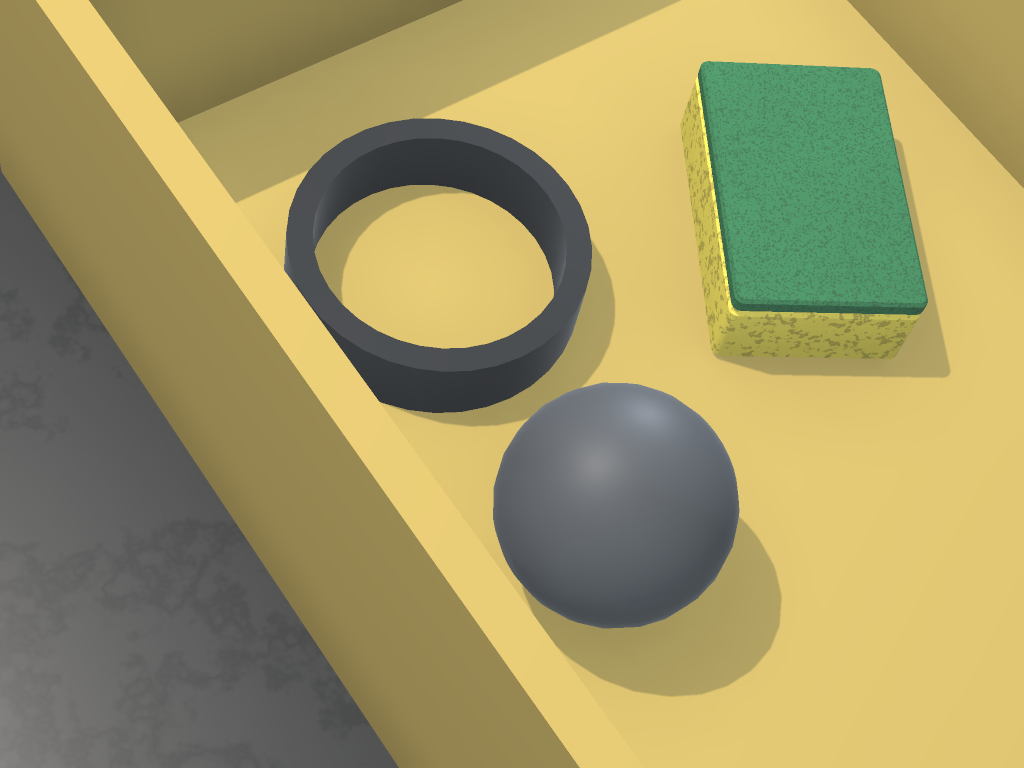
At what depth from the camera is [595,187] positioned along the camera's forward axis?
596 mm

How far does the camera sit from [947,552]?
0.545 m

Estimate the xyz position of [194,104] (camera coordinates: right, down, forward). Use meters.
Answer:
(-0.101, -0.089, 0.583)

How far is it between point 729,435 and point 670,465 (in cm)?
8.8

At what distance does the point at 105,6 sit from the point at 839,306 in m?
0.230

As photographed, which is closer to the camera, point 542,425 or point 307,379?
point 307,379

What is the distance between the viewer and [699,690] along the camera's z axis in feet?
1.679

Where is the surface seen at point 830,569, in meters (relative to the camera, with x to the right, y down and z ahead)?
(0.093, 0.054, 0.537)

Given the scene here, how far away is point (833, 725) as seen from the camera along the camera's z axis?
51.2cm

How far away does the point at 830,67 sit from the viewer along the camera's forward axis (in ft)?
1.945

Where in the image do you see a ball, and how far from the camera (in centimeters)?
(616, 505), 46.7 centimeters

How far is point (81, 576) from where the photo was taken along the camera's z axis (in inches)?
19.94

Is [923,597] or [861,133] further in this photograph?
[861,133]

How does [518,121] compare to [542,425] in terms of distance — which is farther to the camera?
[518,121]

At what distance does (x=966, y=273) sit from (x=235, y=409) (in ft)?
0.848

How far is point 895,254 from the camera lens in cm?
55.8

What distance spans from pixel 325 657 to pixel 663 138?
8.44 inches

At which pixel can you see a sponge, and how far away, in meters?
[800,212], 0.561 meters

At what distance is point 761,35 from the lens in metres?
0.640
